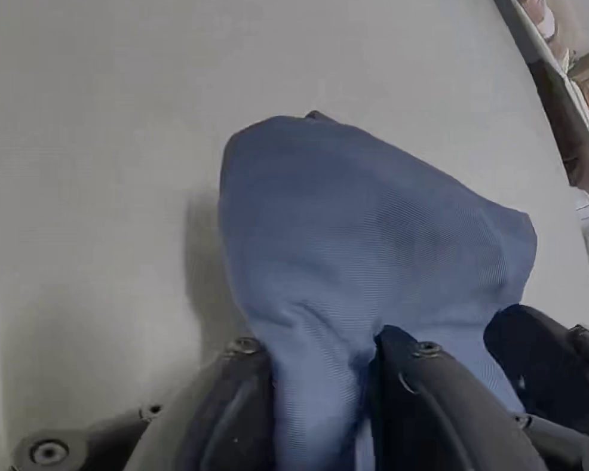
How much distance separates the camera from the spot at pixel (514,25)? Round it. 148 centimetres
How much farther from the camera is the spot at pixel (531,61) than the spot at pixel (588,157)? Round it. 19 centimetres
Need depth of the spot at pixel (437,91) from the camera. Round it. 26 centimetres
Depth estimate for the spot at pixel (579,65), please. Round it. 273 centimetres
